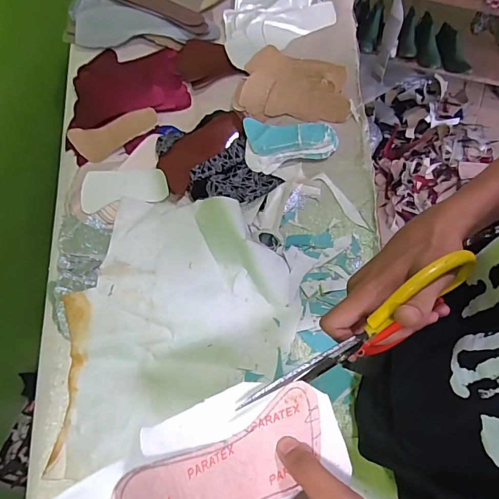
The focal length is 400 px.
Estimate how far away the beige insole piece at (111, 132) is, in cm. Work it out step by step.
Edges: (68, 142), (157, 117)
Physical size: about 18.1 cm
Size in the image = sqrt((157 - 68)^2 + (142 - 117)^2) = 92 px
Distance = focal length * physical size / size in the image = 400 * 18.1 / 92 = 78.7 cm
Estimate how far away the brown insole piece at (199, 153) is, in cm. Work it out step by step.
Edges: (241, 116), (168, 190)
Physical size: about 20.0 cm
Size in the image = sqrt((241 - 168)^2 + (190 - 116)^2) = 104 px
Distance = focal length * physical size / size in the image = 400 * 20.0 / 104 = 76.9 cm
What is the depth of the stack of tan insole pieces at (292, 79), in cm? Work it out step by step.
Edges: (242, 82), (350, 113)
Physical size: about 22.6 cm
Size in the image = sqrt((350 - 242)^2 + (113 - 82)^2) = 112 px
Distance = focal length * physical size / size in the image = 400 * 22.6 / 112 = 80.7 cm
